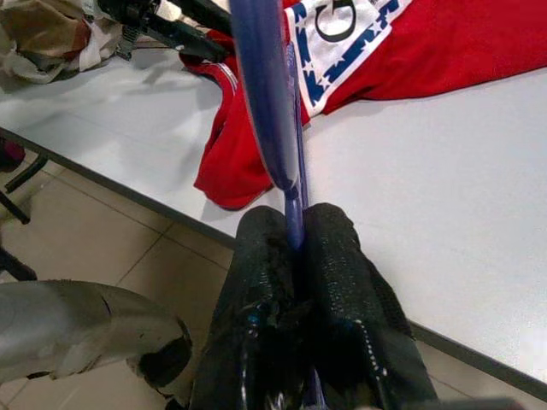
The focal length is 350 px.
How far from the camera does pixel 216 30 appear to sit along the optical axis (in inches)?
12.29

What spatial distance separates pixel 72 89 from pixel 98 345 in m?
0.273

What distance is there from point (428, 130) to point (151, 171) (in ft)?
0.698

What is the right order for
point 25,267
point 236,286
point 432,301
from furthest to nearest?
point 25,267
point 432,301
point 236,286

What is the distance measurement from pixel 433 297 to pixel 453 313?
1.1 centimetres

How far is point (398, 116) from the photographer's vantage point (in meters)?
0.272

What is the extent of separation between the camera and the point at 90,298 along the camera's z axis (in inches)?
14.75

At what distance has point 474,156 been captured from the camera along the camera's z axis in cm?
23.7

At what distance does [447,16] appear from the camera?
0.315 meters

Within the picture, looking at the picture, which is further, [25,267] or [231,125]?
[25,267]

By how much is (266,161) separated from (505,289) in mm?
172

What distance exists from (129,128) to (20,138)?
0.337 feet

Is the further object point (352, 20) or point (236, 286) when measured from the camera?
point (352, 20)

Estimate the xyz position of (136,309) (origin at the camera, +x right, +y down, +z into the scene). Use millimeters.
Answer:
(-176, 140, 438)

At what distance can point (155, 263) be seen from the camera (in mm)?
969

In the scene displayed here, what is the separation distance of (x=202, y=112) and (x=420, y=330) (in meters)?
0.237

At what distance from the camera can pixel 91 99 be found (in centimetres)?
33.4

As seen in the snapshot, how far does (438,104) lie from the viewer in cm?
27.6

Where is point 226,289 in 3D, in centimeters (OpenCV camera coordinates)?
(-0.9, 1.8, 6.7)

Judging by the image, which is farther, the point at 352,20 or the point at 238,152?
the point at 352,20

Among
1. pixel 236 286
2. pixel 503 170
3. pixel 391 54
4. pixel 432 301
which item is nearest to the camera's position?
pixel 236 286

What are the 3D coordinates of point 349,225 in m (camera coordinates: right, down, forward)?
(0.018, 0.006, 0.083)

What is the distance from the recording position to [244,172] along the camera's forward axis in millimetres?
205
